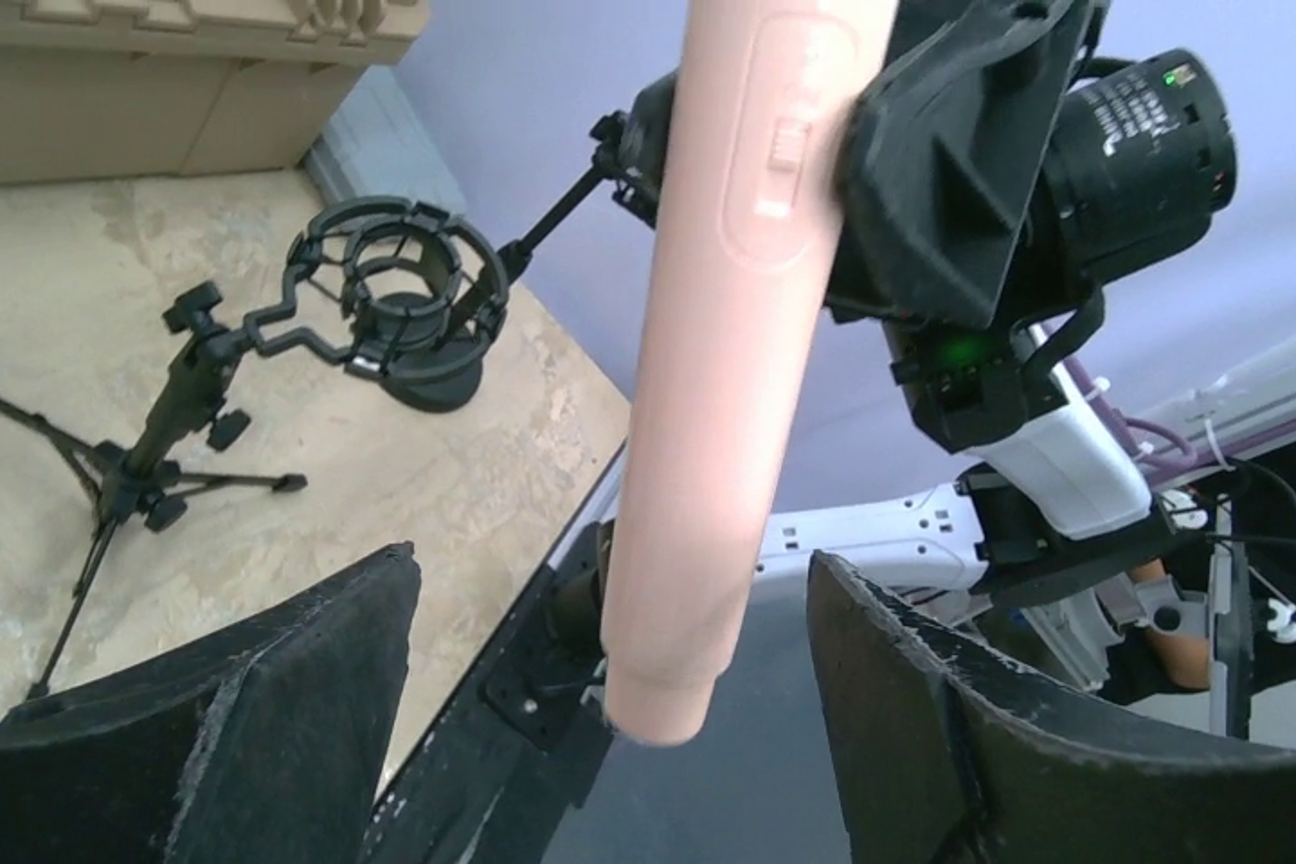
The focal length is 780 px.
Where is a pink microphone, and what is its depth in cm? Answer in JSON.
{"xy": [783, 54], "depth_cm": 12.0}
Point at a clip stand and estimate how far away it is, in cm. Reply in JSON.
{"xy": [130, 477], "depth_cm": 38.4}
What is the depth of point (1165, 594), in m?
0.759
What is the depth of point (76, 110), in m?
0.437
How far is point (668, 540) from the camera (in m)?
0.156
